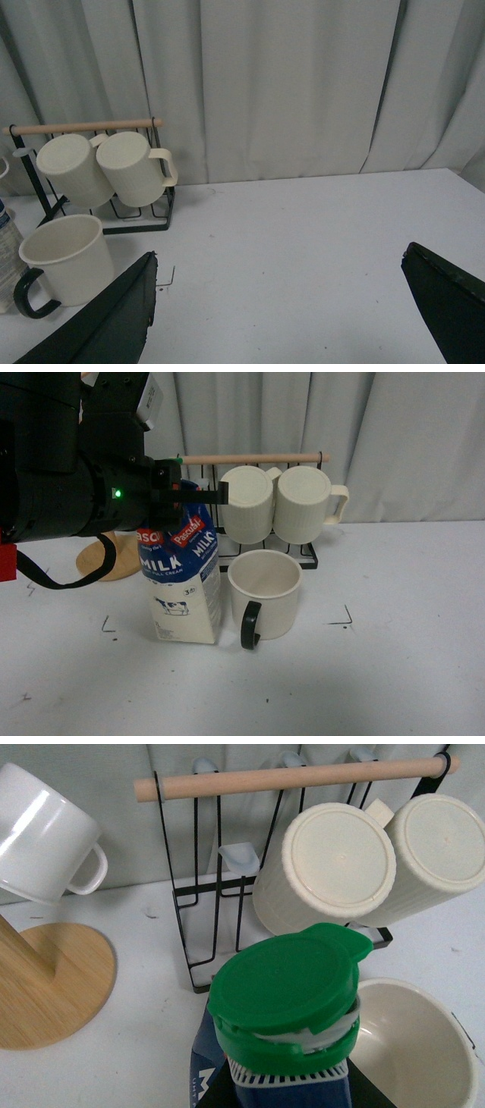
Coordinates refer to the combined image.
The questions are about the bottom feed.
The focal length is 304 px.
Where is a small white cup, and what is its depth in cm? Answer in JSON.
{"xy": [45, 843], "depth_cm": 18.8}
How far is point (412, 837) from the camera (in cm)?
19.5
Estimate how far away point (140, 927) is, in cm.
32.9
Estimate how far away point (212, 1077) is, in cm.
11.2
